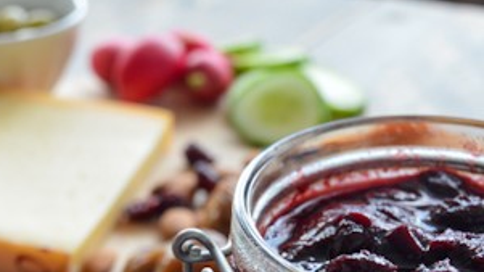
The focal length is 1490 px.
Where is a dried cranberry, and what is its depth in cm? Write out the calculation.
Position in the image: (151, 206)
Edges: (126, 214), (182, 197)
Apparent size = sqrt((182 - 126)**2 + (214 - 197)**2) = 59 px
True size ~ 2.1 cm
Depth = focal length * true size / apparent size = 1490 * 2.1 / 59 = 53.0 cm
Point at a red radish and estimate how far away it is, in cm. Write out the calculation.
Position in the image: (148, 66)
Edges: (116, 90), (180, 42)
Apparent size = sqrt((180 - 116)**2 + (90 - 42)**2) = 80 px
True size ~ 3.3 cm
Depth = focal length * true size / apparent size = 1490 * 3.3 / 80 = 61.5 cm
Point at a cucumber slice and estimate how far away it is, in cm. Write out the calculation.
Position in the image: (272, 105)
Edges: (225, 108), (324, 102)
Apparent size = sqrt((324 - 225)**2 + (108 - 102)**2) = 99 px
True size ~ 3.8 cm
Depth = focal length * true size / apparent size = 1490 * 3.8 / 99 = 57.2 cm
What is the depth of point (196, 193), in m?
0.54
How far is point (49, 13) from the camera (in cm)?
62.9
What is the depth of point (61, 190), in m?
0.53
